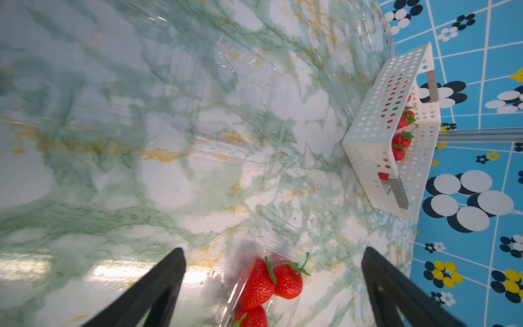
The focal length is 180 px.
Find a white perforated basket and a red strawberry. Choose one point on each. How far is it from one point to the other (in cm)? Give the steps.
White perforated basket: at (367, 140), depth ≈ 29.6 cm
Red strawberry: at (258, 290), depth ≈ 19.7 cm
Gap across the image ≈ 23.2 cm
Depth gap = 29.6 - 19.7 = 9.9 cm
Straight-line distance = sqrt(gap across the image^2 + depth gap^2) = sqrt(23.2^2 + 9.9^2) = 25.2 cm
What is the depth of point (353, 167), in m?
0.357
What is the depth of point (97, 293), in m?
0.139
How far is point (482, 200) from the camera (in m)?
0.638
